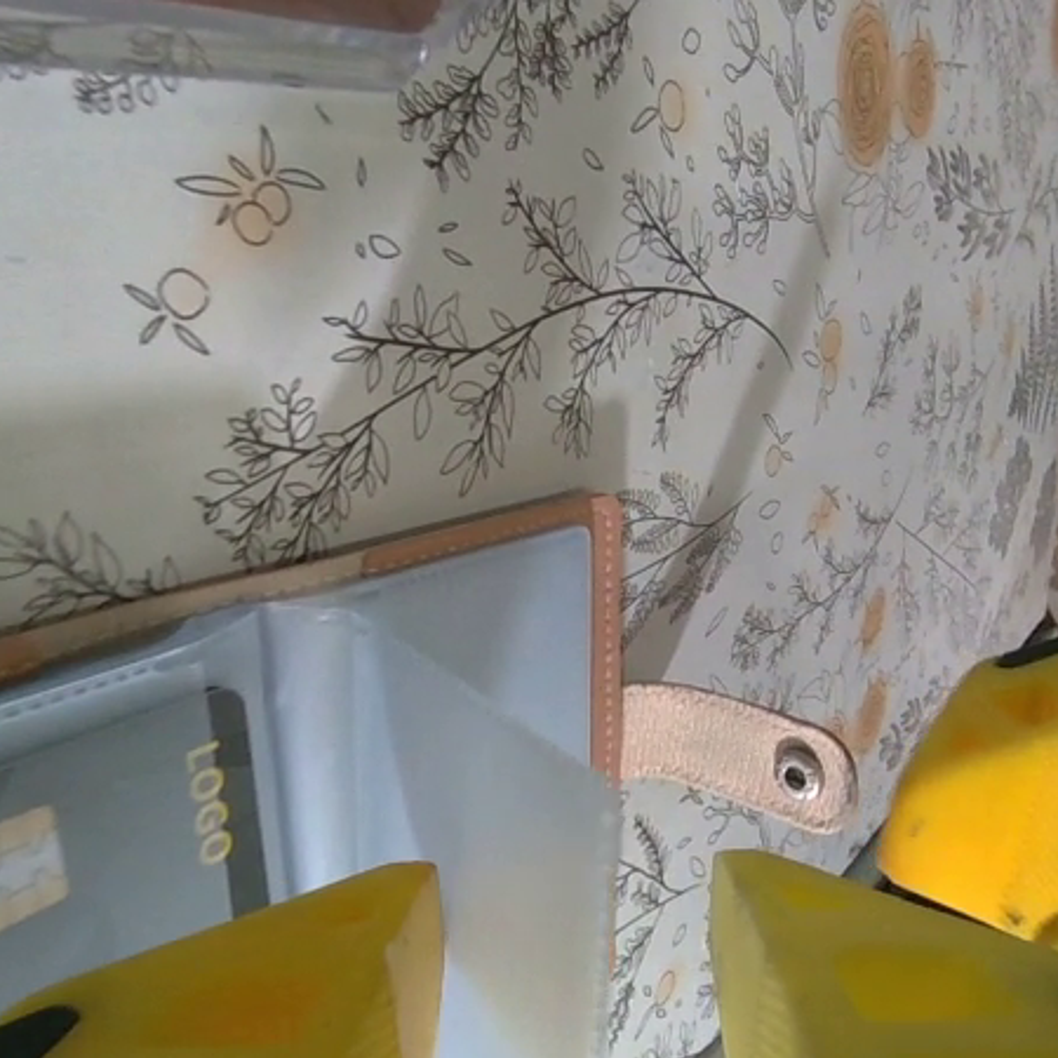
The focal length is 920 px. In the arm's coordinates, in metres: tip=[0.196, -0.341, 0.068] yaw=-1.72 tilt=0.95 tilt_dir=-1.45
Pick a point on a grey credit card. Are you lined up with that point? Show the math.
Grey credit card: at (106, 845)
Spot straight below the gripper: (316, 792)
Gap right in the image ≈ -0.026 m
Gap up in the image ≈ 0.005 m (as if seen from straight overhead; perspective puts the point's pixel below the landing spot)
Image right, in the arm's axes = (cos(yaw), sin(yaw)) = (cos(-1.72), sin(-1.72)) = (-0.149, -0.989)
Image up, in the arm's axes = (-sin(yaw), cos(yaw)) = (0.989, -0.149)
Move = gap right * image right + gap up * image up = -0.026 * (-0.149, -0.989) + 0.005 * (0.989, -0.149) = (0.009, 0.025) m
Goal = tip + move = (0.196, -0.341) + (0.009, 0.025) = (0.205, -0.316) m
Distance to move = sqrt(0.009^2 + 0.025^2) = 0.027 m
Lined up (within 0.02 m)? 0.027 >= 0.02, so no
